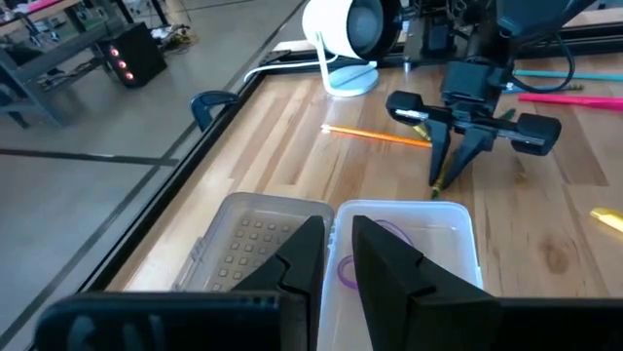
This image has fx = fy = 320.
Input: If we only count the gripper's forward direction, how far is the orange pencil from the fingertips? In centimetres, please.
Output: 42.1cm ahead.
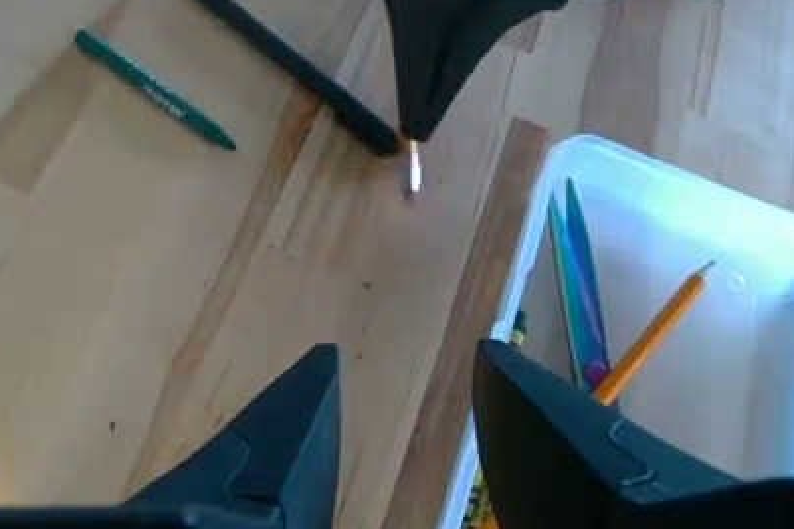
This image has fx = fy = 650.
Input: If we only count the gripper's forward direction, how far is the teal pencil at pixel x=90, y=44 from the fingertips? In centimetres, please.
Output: 20.8cm ahead.
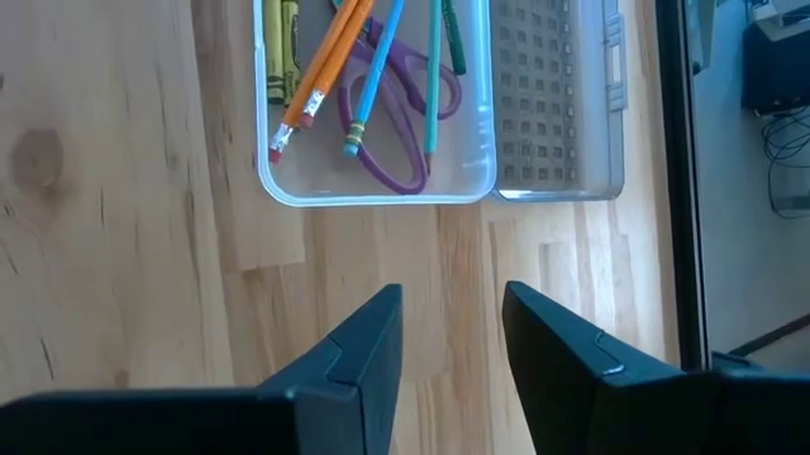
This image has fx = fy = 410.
Input: If we only count the gripper's forward direction, how far is the yellow marker at pixel x=274, y=44 from the fingertips? In centimetres, please.
Output: 13.7cm ahead.
